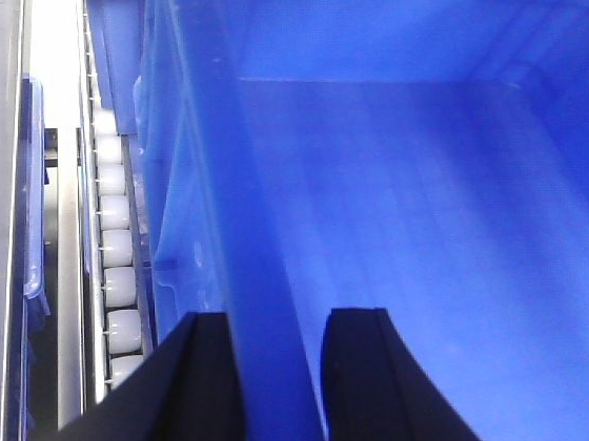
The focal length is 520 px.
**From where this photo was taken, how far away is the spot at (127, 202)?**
44.3 cm

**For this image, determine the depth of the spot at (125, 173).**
45.3 cm

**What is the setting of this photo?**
It shows the rim and inside of a blue plastic bin beside a metal track with white rollers.

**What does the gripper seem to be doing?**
Gripping or reaching for the bin's rim

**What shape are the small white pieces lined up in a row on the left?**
They look like short, rounded cylinders.

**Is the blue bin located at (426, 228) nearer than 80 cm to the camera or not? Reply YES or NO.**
YES

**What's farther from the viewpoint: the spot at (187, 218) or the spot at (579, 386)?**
The spot at (579, 386)

